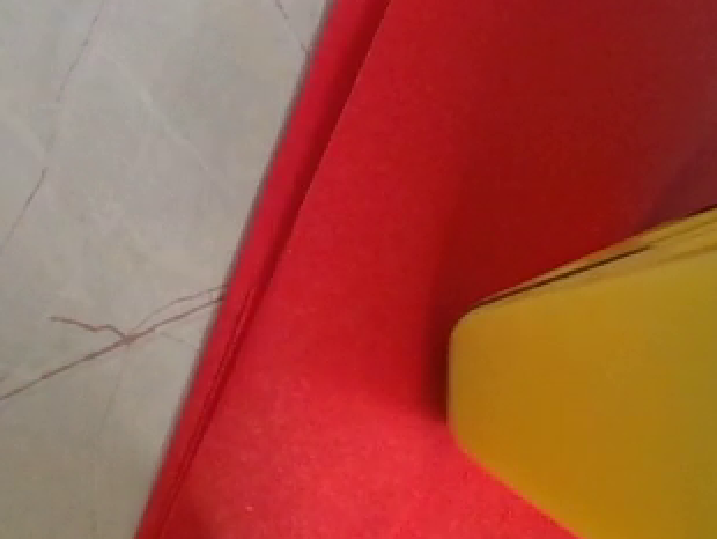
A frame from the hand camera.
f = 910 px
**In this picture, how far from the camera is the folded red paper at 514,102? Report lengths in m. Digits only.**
0.114

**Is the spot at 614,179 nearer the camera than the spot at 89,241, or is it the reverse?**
spot at 89,241

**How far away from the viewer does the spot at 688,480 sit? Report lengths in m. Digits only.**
0.078

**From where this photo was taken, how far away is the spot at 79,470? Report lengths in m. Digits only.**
0.083

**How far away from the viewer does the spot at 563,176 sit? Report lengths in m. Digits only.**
0.120

